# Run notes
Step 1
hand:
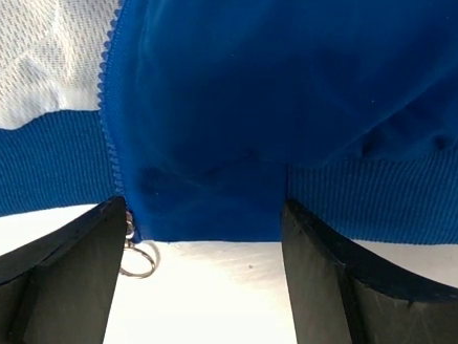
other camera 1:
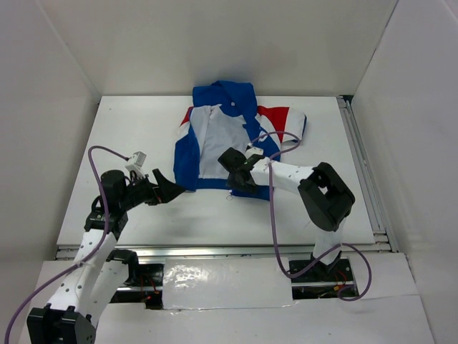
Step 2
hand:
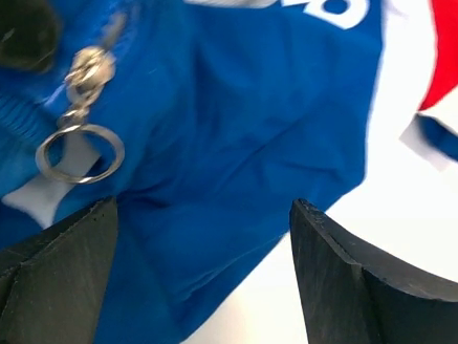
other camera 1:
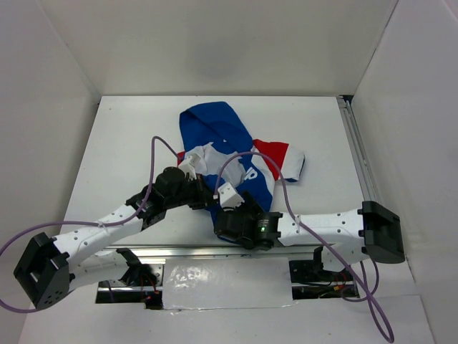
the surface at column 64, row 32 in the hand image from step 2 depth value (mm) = 95
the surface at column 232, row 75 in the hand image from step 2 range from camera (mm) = 203
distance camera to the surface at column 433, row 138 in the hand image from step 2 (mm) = 330
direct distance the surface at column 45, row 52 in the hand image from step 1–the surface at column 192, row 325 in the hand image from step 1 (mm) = 136
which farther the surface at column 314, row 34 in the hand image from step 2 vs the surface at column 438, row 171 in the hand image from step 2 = surface at column 438, row 171 in the hand image from step 2
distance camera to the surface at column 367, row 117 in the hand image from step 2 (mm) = 254
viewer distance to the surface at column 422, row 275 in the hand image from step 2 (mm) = 83
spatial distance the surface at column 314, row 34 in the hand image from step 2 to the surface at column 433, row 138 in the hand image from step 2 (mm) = 160
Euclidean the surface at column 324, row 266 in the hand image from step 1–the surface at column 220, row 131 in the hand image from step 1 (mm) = 51
